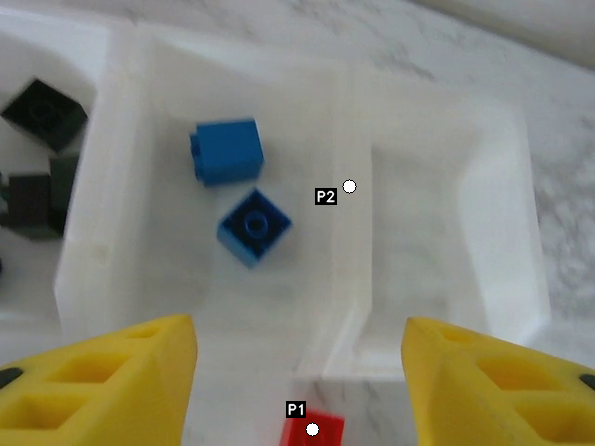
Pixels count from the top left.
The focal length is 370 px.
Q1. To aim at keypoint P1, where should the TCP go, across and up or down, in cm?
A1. 0.8cm to the right; 13.8cm down

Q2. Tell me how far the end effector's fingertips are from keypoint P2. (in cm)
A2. about 11.1cm

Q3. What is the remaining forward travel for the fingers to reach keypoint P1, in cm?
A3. about 5.6cm

